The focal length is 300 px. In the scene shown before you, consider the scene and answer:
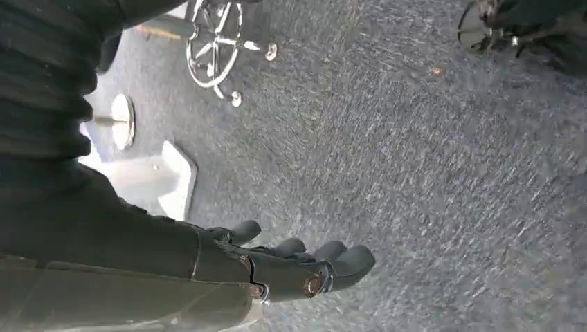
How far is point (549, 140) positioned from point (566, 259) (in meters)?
0.171

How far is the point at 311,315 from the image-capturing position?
762 millimetres

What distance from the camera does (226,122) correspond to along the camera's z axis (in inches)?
39.75

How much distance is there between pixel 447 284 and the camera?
53.1 centimetres

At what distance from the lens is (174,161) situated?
1250 millimetres

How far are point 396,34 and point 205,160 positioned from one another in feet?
2.598

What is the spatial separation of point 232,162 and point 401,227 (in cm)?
59.1

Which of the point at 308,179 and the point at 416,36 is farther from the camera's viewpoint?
the point at 308,179

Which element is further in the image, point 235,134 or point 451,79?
point 235,134

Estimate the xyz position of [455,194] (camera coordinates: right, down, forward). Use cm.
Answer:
(28.0, 4.5, 51.6)

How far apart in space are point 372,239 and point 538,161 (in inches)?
12.50

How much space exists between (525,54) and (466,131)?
0.136 metres

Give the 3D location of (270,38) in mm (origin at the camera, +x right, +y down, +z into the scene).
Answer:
(-65, -362, 831)

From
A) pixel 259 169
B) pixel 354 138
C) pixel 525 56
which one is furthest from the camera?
pixel 259 169

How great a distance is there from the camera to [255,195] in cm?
90.1

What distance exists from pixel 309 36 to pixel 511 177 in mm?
524

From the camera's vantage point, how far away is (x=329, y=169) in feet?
2.295

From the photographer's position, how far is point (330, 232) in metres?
0.704

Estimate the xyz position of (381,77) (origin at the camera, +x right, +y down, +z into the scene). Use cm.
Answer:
(17.5, -18.2, 60.1)

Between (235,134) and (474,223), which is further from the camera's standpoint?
(235,134)

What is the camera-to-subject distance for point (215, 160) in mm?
1063

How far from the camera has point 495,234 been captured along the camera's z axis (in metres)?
0.478

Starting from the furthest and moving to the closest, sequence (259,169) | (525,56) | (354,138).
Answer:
(259,169) > (354,138) > (525,56)
